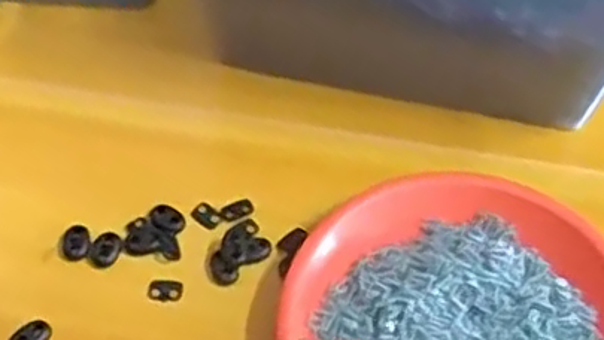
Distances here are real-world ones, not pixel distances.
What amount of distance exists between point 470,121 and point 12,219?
0.995 feet

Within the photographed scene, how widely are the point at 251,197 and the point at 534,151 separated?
0.199 meters

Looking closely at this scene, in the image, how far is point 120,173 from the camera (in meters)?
0.532

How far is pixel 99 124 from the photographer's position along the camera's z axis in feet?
1.820

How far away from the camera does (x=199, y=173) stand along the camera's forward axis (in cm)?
54.4

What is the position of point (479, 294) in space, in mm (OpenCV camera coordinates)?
(97, 68, 472)

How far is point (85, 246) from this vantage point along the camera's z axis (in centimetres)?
51.1

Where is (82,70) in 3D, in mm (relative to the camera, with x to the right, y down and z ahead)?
(-139, -63, 582)

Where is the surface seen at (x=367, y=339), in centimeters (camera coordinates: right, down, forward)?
(3.5, 9.0, 46.0)

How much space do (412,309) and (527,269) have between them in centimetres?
7.4

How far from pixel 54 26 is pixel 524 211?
0.334 meters

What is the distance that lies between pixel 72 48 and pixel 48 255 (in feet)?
0.506

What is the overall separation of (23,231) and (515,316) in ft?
0.923

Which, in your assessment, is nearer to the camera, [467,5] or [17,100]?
[467,5]

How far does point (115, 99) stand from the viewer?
0.573 m

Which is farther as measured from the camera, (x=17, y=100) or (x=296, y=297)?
(x=17, y=100)

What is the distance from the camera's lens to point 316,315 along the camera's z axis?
1.545ft

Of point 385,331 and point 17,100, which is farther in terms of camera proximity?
point 17,100

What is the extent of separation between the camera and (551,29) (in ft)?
1.607

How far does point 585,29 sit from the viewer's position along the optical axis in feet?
1.590

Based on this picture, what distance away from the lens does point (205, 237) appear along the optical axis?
0.519 metres
